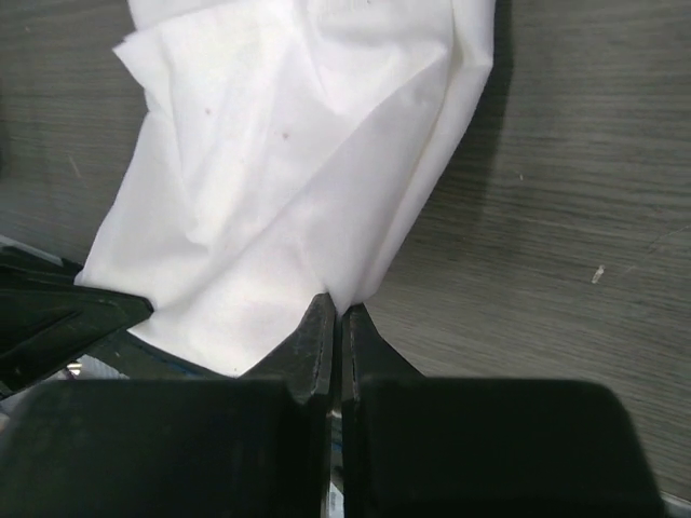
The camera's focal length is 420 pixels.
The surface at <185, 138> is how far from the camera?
253mm.
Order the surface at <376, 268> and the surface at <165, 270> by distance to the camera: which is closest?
The surface at <376, 268>.
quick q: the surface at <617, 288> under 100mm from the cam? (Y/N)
N.
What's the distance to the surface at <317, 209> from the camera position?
146mm.
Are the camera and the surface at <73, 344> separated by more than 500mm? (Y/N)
N.
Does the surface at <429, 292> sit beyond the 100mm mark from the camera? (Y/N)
Y.
